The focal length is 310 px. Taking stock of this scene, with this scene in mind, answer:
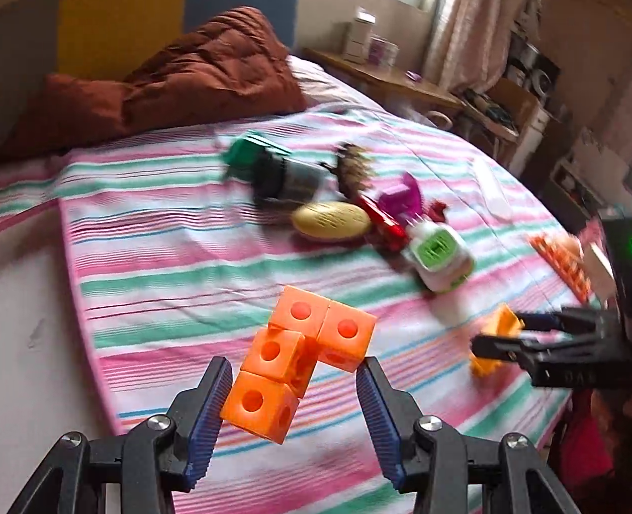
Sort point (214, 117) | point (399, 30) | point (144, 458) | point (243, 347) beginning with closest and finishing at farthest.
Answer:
point (144, 458), point (243, 347), point (214, 117), point (399, 30)

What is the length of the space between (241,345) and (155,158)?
0.256 meters

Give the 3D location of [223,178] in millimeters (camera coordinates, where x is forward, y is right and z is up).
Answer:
(314, -97, 86)

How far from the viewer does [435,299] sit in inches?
10.24

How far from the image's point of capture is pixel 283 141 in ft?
1.328

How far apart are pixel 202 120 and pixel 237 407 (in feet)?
1.350

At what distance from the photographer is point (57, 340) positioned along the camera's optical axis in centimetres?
14.1

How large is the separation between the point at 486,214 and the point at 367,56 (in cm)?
106.4

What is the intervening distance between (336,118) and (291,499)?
1.771 feet

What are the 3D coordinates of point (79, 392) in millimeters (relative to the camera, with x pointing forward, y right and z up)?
(126, -135, -76)

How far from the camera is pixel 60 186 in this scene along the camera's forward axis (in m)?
0.240

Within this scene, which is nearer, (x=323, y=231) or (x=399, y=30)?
(x=323, y=231)

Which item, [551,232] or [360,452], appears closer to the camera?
[360,452]

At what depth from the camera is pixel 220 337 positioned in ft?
0.602

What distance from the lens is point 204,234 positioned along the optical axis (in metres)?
0.248

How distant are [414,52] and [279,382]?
1.845 metres

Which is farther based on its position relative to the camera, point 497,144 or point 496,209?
point 497,144

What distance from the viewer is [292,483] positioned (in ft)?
0.421

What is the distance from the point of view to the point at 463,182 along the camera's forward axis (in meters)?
0.477

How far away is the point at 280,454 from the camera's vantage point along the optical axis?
13.8cm

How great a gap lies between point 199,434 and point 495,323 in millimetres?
238

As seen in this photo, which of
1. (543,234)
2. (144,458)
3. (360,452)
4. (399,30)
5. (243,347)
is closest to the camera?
(144,458)

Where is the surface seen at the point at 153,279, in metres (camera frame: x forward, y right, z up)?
(0.201, -0.117, -0.015)
